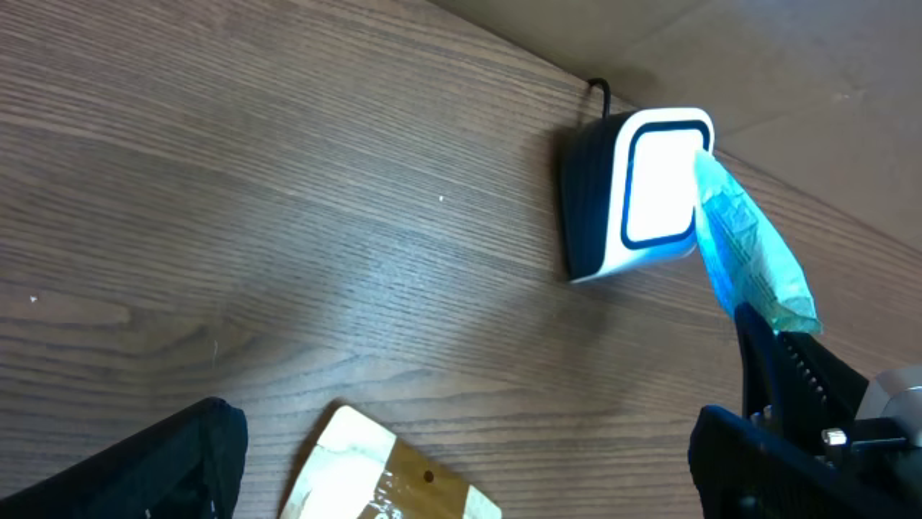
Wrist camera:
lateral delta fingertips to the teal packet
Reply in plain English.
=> Close to 161mm to the right.
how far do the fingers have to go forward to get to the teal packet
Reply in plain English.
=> 162mm.
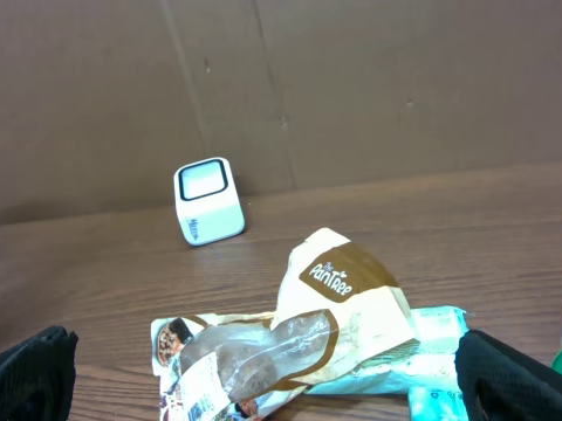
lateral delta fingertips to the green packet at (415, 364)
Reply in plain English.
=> Close to 97mm to the right.
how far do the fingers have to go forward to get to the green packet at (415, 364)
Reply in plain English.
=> 125mm.
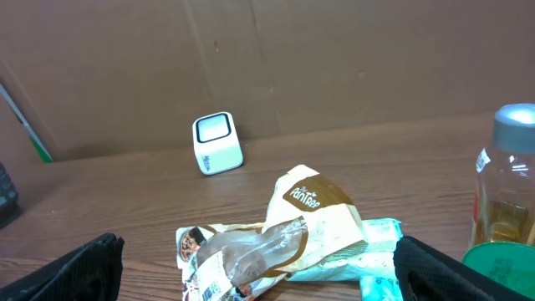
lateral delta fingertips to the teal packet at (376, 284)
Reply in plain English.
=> Close to 99mm to the right.
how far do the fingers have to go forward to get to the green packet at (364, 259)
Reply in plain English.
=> 125mm.
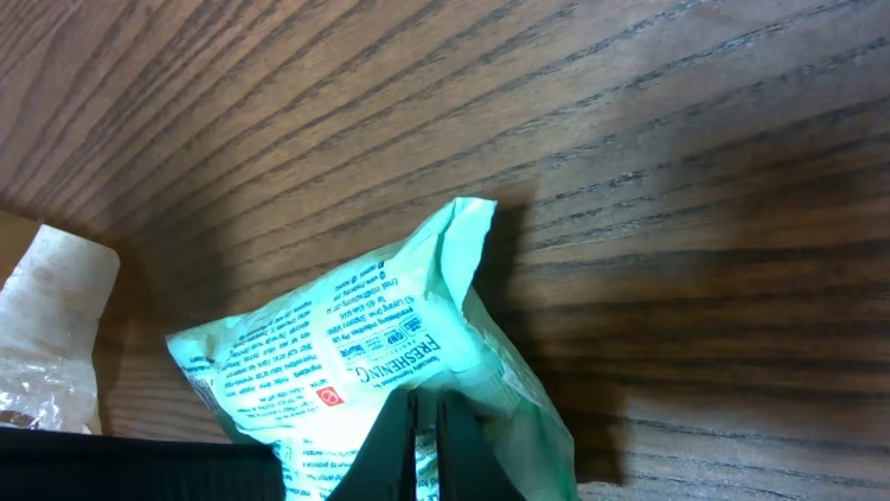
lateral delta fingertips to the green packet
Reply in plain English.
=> Close to 33mm to the left.
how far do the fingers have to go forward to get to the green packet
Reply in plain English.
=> 11mm.
